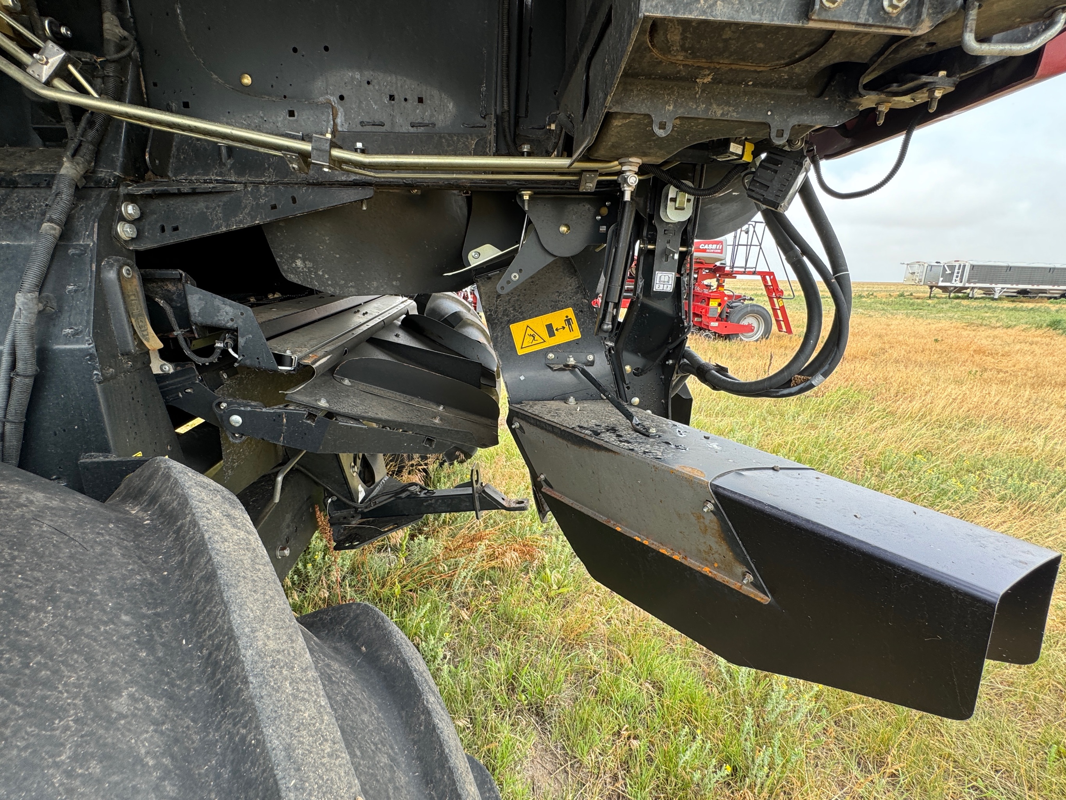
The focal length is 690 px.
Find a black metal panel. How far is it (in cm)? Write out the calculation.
Location: (221, 207)
Edges: (116, 218), (372, 192)
Size in the image = sqrt((372 - 116)^2 + (218 - 192)^2) = 257 px
True size: about 50.2 cm
Depth = focal length * true size / size in the image = 690 * 50.2 / 257 = 134.8 cm
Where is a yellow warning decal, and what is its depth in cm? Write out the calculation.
Location: (545, 331)
Edges: (514, 339), (577, 322)
Size in the image = sqrt((577 - 514)^2 + (339 - 322)^2) = 65 px
True size: about 15.0 cm
Depth = focal length * true size / size in the image = 690 * 15.0 / 65 = 159.2 cm
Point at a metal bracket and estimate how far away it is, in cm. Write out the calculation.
Location: (526, 263)
Edges: (501, 293), (541, 243)
Size in the image = sqrt((541 - 501)^2 + (293 - 243)^2) = 64 px
True size: about 13.8 cm
Depth = focal length * true size / size in the image = 690 * 13.8 / 64 = 148.8 cm
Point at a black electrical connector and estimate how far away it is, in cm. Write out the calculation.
Location: (778, 178)
Edges: (759, 204), (799, 150)
Size in the image = sqrt((799 - 759)^2 + (204 - 150)^2) = 67 px
True size: about 12.7 cm
Depth = focal length * true size / size in the image = 690 * 12.7 / 67 = 130.8 cm
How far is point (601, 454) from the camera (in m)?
1.32
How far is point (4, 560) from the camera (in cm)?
75.1
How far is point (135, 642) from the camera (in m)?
0.73
